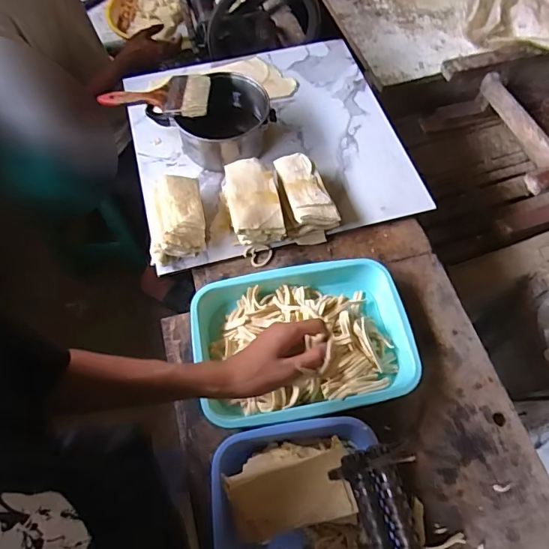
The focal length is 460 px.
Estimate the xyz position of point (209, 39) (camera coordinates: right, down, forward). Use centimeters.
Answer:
(-14.4, -52.3, 102.2)

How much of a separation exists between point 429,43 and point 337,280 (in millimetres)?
954

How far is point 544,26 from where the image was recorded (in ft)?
4.144

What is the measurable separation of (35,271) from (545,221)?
5.046ft

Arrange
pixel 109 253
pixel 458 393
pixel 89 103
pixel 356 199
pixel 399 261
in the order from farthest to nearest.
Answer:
pixel 109 253 > pixel 89 103 > pixel 356 199 > pixel 399 261 > pixel 458 393

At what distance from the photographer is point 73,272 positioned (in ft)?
5.110

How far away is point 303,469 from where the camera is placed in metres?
0.530

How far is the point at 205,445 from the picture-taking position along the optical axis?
63.4cm

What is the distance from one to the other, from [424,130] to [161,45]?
794 mm

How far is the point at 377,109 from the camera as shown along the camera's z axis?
0.923 metres

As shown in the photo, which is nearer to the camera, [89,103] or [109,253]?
[89,103]

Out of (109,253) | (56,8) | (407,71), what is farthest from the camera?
(109,253)

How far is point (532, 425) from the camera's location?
3.520 ft

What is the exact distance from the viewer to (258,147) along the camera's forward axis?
811mm

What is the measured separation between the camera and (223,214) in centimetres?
78.6

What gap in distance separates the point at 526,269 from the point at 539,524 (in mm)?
563

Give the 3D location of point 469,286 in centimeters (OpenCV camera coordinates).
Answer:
(46.2, 2.9, 109.1)

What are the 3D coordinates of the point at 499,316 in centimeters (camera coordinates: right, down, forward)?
(53.9, 10.0, 109.8)

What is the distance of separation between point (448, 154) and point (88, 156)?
1.008m

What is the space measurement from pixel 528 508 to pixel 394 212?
18.80 inches

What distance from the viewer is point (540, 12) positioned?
49.61 inches

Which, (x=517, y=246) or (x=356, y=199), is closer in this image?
(x=356, y=199)

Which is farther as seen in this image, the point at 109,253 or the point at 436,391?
the point at 109,253
